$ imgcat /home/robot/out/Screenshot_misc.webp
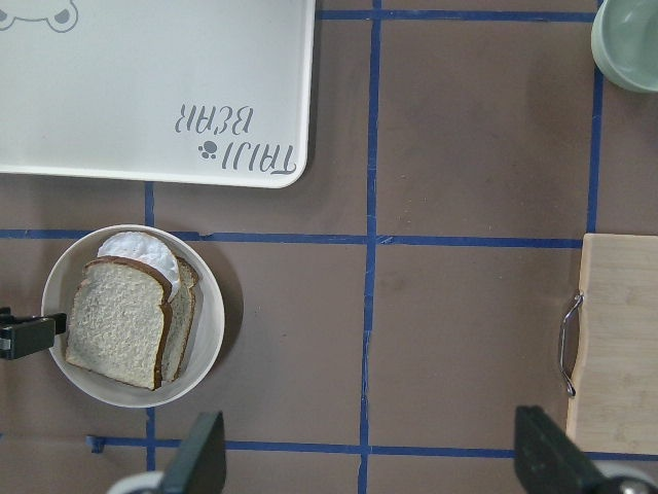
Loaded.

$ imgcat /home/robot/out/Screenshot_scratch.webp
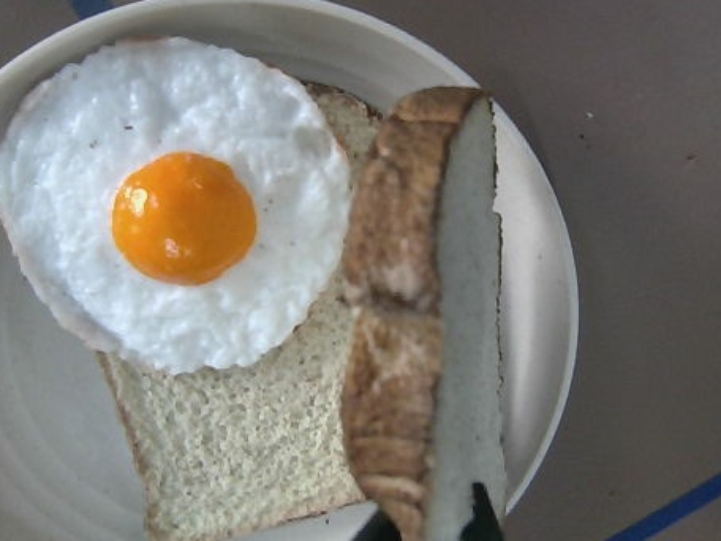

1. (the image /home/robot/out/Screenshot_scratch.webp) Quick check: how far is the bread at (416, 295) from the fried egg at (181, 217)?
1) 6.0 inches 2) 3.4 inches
2)
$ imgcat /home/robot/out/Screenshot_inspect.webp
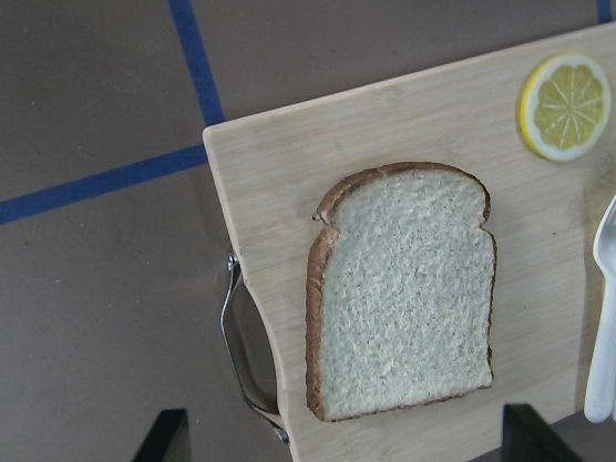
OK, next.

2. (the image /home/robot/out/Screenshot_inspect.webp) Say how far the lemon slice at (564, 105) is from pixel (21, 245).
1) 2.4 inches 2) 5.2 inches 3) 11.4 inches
3)
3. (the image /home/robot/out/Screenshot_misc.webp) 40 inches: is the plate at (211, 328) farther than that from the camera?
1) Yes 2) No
2)
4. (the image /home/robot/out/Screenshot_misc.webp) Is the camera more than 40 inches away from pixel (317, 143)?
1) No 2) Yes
1)
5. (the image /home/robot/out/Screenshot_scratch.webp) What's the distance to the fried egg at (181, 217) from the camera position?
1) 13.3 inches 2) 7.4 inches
2)
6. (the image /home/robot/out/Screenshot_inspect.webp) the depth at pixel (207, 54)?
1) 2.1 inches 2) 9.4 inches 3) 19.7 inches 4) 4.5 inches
2)
